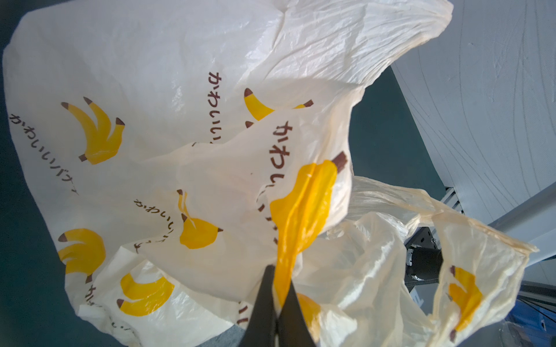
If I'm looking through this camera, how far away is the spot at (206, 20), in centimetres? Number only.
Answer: 15.6
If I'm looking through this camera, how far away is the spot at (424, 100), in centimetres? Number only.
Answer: 58.2
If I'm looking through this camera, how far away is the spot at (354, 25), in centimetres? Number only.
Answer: 12.6
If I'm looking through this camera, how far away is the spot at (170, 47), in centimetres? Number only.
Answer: 15.6
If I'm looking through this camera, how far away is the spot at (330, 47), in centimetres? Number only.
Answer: 13.6
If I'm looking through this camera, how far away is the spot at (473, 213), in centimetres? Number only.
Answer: 58.4
